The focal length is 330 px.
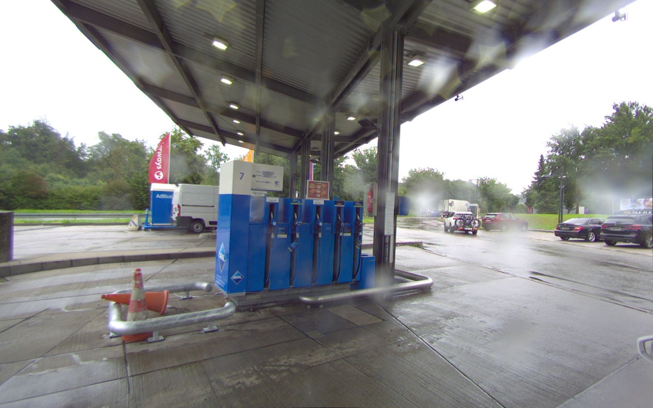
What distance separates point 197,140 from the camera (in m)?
42.6

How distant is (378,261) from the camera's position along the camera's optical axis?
6442 millimetres

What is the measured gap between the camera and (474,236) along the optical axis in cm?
2287

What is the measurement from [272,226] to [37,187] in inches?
1647

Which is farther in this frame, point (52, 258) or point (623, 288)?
point (52, 258)

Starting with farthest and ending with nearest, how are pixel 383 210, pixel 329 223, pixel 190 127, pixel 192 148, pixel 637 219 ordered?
pixel 192 148 > pixel 190 127 > pixel 637 219 > pixel 383 210 > pixel 329 223

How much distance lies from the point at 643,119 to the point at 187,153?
59.1m

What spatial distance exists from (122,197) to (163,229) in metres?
23.8

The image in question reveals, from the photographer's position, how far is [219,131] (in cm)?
2086

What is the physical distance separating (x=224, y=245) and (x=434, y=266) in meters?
5.53

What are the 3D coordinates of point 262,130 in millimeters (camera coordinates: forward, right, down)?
(19536, -3901, -4265)

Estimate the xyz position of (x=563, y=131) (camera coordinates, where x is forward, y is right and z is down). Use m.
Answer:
(48.90, 34.17, -10.55)

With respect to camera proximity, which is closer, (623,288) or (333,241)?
(333,241)

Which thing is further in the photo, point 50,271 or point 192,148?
point 192,148

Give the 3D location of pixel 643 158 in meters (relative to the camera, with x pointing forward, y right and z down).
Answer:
(42.38, 39.83, -5.86)

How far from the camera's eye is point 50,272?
6.73 m

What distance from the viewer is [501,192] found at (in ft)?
259

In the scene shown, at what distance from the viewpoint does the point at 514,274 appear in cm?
745

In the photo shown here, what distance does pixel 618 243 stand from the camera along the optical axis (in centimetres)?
1713

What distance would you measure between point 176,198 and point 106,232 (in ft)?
10.8

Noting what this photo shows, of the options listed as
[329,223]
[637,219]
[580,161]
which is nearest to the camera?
[329,223]

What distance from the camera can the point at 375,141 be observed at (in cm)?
629

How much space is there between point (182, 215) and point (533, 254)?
15292 millimetres
